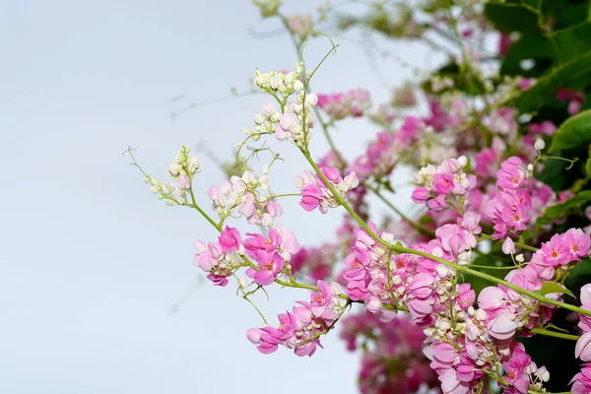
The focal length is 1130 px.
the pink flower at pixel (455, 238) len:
0.019 m
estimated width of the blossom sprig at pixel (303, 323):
0.021 m
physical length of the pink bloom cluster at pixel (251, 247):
0.046 m
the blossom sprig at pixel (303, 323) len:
0.043 m
